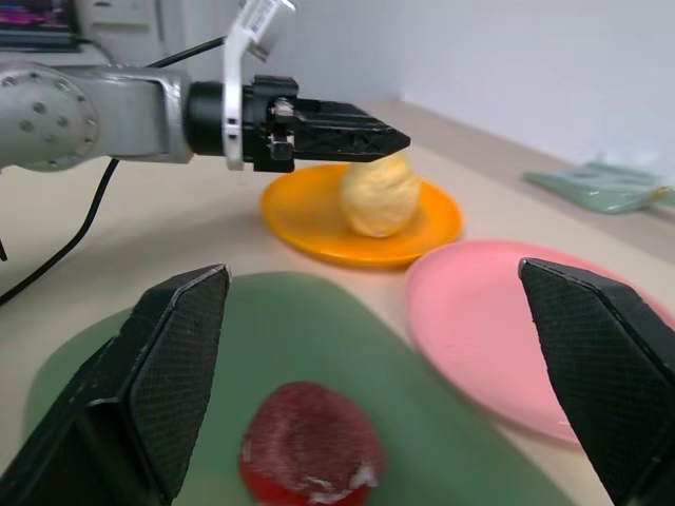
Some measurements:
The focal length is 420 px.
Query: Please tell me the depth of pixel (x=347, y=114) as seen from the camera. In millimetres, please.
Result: 288 millimetres
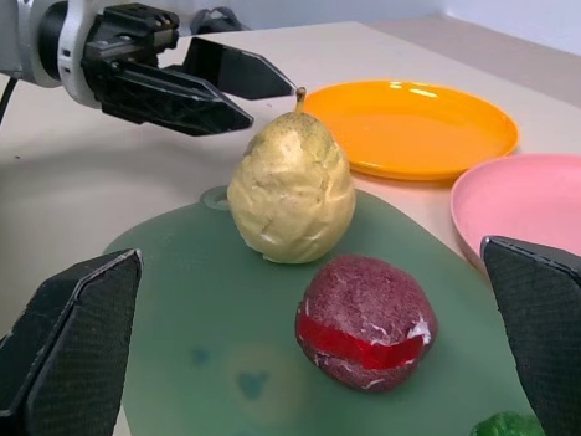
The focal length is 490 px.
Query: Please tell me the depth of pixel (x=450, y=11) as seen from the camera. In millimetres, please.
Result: 882 millimetres
